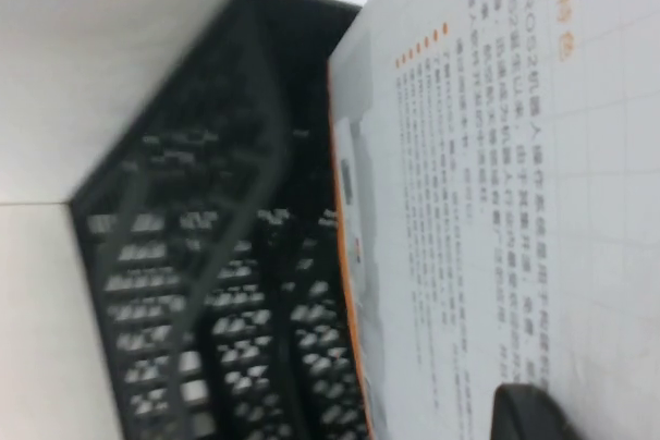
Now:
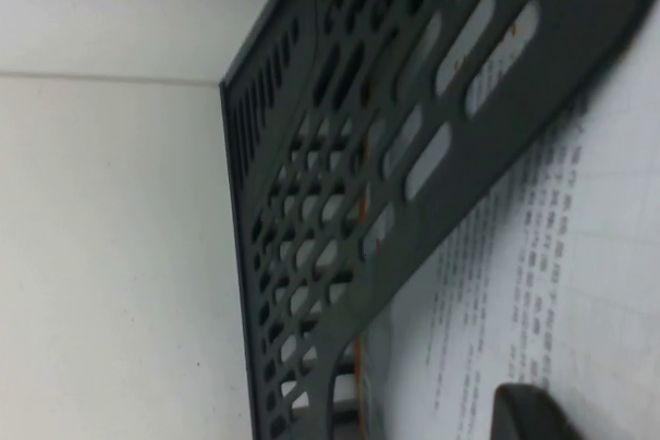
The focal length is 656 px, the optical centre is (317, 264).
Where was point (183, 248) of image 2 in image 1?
[39, 315]
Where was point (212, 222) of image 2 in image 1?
[59, 294]
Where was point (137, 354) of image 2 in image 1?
[15, 394]
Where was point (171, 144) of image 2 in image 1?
[20, 243]
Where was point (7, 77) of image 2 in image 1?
out of view
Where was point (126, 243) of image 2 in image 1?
out of view
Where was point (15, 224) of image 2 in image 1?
out of view
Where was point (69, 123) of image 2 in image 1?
out of view
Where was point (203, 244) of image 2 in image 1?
[53, 311]
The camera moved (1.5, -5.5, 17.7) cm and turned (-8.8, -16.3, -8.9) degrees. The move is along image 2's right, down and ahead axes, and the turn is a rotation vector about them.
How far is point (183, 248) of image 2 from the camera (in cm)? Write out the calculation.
In image 1: (39, 315)
Lens distortion: small
Without the rotation = (39, 315) rotated by (8.8, 16.3, 8.9) degrees = (243, 187)
Disparity in y = 187 - 248 = -61 px
Pixels from centre = 187 - 264 = -77 px
Depth = (focal length · move down - pixels from centre · move ahead) / disparity = (656 · (-5.5) - (-77) · 17.7) / (-61) = (-3608 - (-1362.9)) / (-61) = -2245.1 / (-61) = 36.8 cm
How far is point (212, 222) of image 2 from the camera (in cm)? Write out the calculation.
In image 1: (59, 294)
Lens distortion: small
Without the rotation = (59, 294) rotated by (8.8, 16.3, 8.9) degrees = (262, 170)
Disparity in y = 170 - 222 = -52 px
Pixels from centre = 170 - 264 = -94 px
Depth = (focal length · move down - pixels from centre · move ahead) / disparity = (656 · (-5.5) - (-94) · 17.7) / (-52) = (-3608 - (-1663.8)) / (-52) = -1944.2 / (-52) = 37.4 cm
